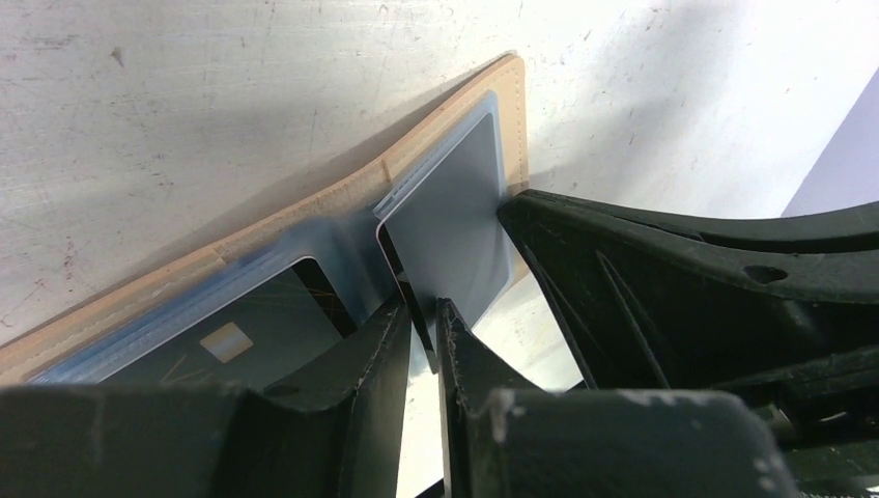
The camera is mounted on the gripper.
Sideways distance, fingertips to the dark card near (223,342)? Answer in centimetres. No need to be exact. left 5 cm
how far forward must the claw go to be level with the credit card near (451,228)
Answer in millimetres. 22 mm
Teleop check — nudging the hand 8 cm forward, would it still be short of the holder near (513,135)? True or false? false
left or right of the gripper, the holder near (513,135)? right
